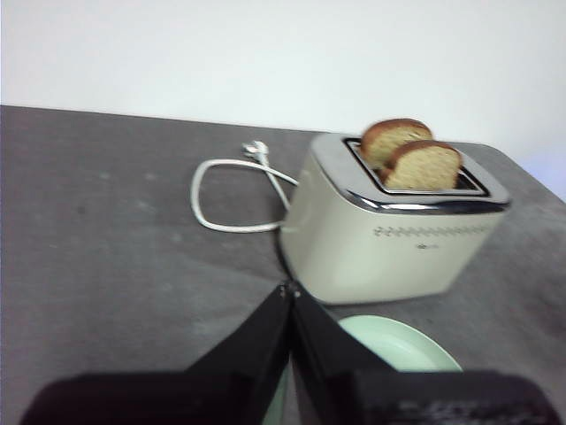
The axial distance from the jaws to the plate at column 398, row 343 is 28 centimeters.
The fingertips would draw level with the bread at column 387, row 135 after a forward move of 36 centimeters.
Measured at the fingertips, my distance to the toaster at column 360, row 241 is 31 centimeters.
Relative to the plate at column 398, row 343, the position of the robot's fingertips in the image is higher.
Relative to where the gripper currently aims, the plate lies 13 centimeters right and 24 centimeters down.
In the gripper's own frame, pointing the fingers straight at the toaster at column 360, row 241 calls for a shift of 8 centimeters right and 11 centimeters down.
